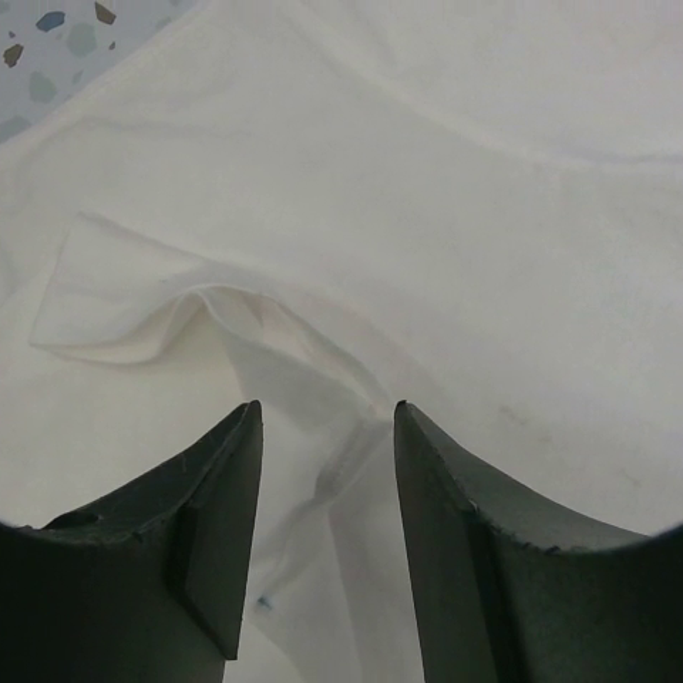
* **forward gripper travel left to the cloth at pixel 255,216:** 4.6 inches.
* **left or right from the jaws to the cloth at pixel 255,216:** Left.
